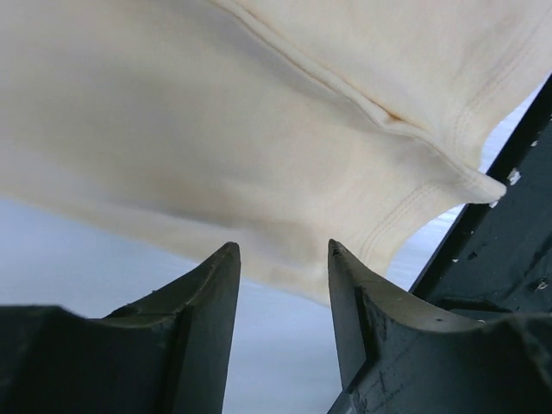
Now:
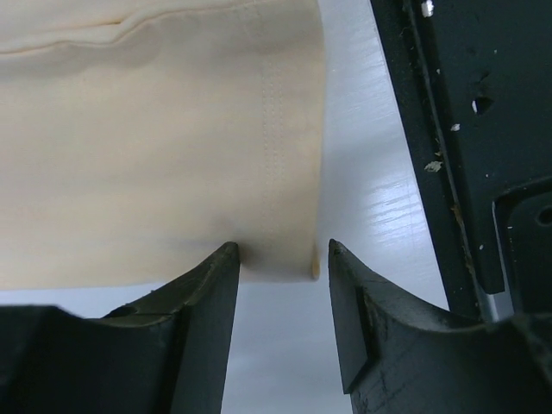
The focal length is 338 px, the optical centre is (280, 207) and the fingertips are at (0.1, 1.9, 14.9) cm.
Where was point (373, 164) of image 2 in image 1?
[406, 257]
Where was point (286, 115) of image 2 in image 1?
[405, 216]
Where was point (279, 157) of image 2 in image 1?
[382, 233]
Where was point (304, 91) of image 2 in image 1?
[425, 211]
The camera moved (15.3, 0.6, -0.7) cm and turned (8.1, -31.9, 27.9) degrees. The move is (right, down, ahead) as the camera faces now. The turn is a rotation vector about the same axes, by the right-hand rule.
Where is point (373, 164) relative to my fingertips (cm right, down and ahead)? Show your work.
Match in image 1: (406, 257)
Lens distortion: small
With the camera's turn undone = (406, 257) rotated by (-8.1, 31.9, -27.9) degrees = (750, 180)
Shift in x = 750 − 373 = 377 px
Pixels from centre = 750 − 280 = 470 px
Depth = (focal length × move right − pixels from centre × move ahead) ÷ shift = (338 × 15.3 − 470 × (-0.7)) ÷ 377 = (5171.4 − (-329)) ÷ 377 = 5500.4 ÷ 377 = 14.6 cm
Right of the camera = (x − centre x) × depth ÷ focal length = (373 − 280) × 14.6 ÷ 338 = 4.0 cm
Down from the camera = (y − centre y) × depth ÷ focal length = (164 − 207) × 14.6 ÷ 338 = -1.9 cm
From the fingertips = (right, down, depth) − fingertips = (4.0, -1.9, 14.6) − (0.1, 1.9, 14.9) = (3.9, -3.8, -0.3) cm
Between the fingers? no
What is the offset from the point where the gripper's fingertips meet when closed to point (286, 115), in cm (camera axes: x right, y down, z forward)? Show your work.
Match in image 1: (405, 216)
Lens distortion: small
With the camera's turn undone = (405, 216) rotated by (-8.1, 31.9, -27.9) degrees = (701, 128)
Shift in x = 701 − 286 = 415 px
Pixels from centre = 701 − 280 = 421 px
Depth = (focal length × move right − pixels from centre × move ahead) ÷ shift = (338 × 15.3 − 421 × (-0.7)) ÷ 415 = (5171.4 − (-294.7)) ÷ 415 = 5466.1 ÷ 415 = 13.2 cm
Right of the camera = (x − centre x) × depth ÷ focal length = (286 − 280) × 13.2 ÷ 338 = 0.2 cm
Down from the camera = (y − centre y) × depth ÷ focal length = (115 − 207) × 13.2 ÷ 338 = -3.6 cm
From the fingertips = (right, down, depth) − fingertips = (0.2, -3.6, 13.2) − (0.1, 1.9, 14.9) = (0.1, -5.5, -1.7) cm
Between the fingers? no
